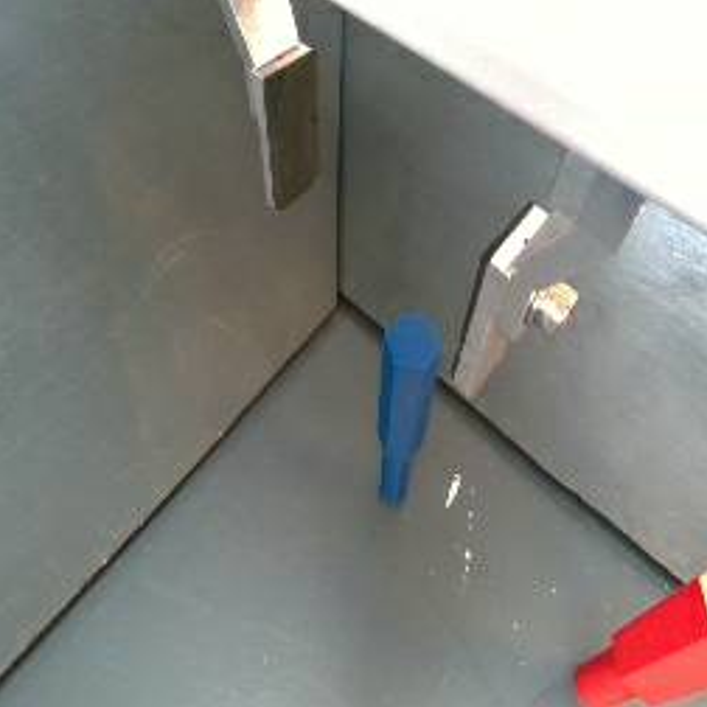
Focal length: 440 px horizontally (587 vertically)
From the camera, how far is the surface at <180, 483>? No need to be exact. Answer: approximately 25 cm
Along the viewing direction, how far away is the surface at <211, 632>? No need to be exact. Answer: approximately 21 cm
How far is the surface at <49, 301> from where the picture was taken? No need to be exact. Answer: approximately 21 cm
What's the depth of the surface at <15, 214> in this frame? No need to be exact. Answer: approximately 20 cm
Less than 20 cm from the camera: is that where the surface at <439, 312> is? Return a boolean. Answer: false
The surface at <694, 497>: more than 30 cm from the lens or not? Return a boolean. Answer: false
